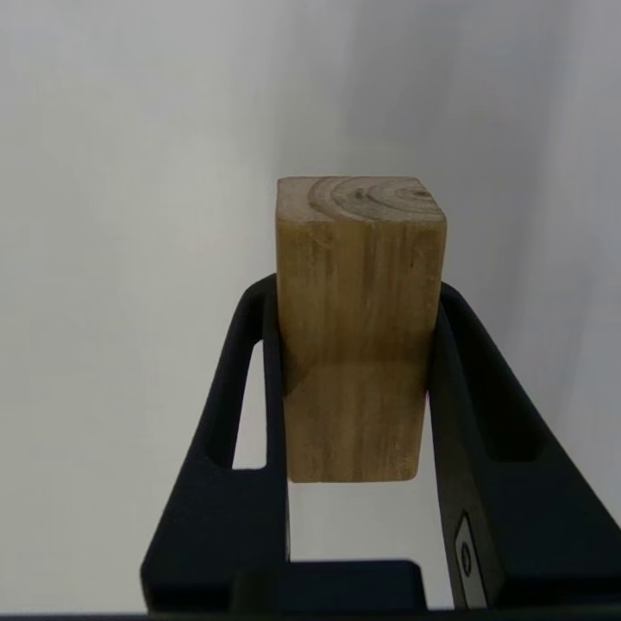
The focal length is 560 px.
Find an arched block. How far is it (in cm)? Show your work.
Position in the image: (360, 224)
Opposite edges: (280, 329), (433, 329)
Size in the image = 433 − 280 = 153 px
True size ≈ 2.8 cm
Depth = focal length × true size / size in the image = 560 × 2.8 / 153 = 10.2 cm
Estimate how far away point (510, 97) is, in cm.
17.4
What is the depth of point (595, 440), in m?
0.227
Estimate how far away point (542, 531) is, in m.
0.067
